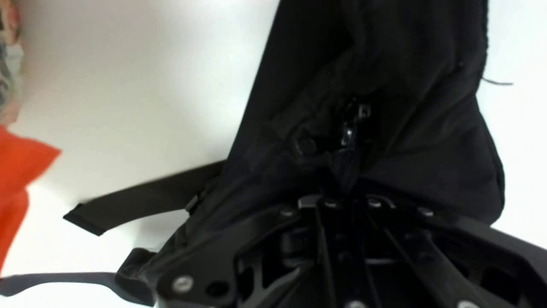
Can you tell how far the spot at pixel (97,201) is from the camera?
Around 9.7 inches.
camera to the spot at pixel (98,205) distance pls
Around 9.8 inches.
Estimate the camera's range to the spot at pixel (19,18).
Around 5.8 inches.
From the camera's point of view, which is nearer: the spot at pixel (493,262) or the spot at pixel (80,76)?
The spot at pixel (493,262).
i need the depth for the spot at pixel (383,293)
Around 3.3 inches.
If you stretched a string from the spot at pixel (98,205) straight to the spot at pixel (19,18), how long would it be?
Around 5.8 inches.
